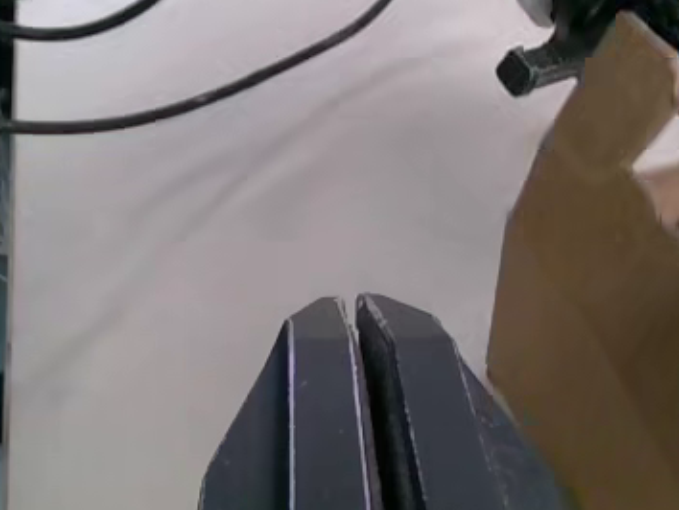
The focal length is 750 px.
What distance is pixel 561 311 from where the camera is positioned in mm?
173

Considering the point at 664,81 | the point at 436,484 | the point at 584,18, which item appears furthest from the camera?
the point at 584,18

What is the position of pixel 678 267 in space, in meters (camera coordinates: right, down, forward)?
(0.059, 0.002, 0.133)

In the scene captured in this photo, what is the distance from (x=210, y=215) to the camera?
29.1 cm

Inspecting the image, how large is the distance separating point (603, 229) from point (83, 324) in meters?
0.187

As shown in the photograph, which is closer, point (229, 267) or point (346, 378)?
point (346, 378)

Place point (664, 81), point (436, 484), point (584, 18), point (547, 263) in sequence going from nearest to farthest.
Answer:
1. point (436, 484)
2. point (664, 81)
3. point (547, 263)
4. point (584, 18)

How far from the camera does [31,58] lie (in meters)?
0.374

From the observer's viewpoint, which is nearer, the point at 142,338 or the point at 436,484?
the point at 436,484

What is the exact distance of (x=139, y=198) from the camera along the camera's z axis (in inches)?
11.95

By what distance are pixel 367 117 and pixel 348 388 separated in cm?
24.7

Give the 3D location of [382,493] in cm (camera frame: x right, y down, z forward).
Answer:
(0.4, 2.1, 6.5)

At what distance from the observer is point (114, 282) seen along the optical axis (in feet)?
0.908

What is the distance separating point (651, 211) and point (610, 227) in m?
0.013

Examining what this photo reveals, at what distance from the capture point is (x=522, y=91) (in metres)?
0.242

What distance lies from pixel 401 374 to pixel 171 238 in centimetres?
22.4

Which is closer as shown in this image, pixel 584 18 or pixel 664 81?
pixel 664 81

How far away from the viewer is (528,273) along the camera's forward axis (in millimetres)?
184

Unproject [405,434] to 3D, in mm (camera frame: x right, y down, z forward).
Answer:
(6, 16, 68)

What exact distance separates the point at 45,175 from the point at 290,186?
0.112 metres

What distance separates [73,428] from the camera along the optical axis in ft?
0.783

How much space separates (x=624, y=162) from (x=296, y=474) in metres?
0.105

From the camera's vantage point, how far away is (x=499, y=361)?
214mm
